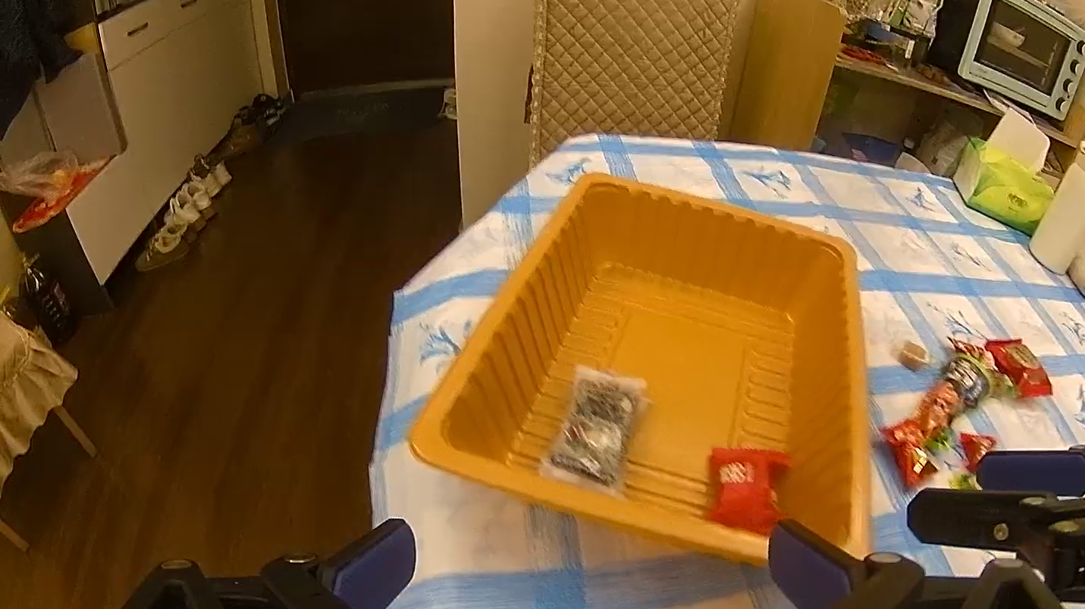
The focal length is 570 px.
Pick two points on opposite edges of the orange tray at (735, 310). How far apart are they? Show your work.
True span: about 20.9 cm
Edge pixels: (487, 310), (867, 423)
Apparent span = sqrt((867 - 487)^2 + (423 - 310)^2) = 396 px
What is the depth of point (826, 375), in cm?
32.0
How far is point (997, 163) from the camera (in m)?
0.568
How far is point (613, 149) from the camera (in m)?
0.573
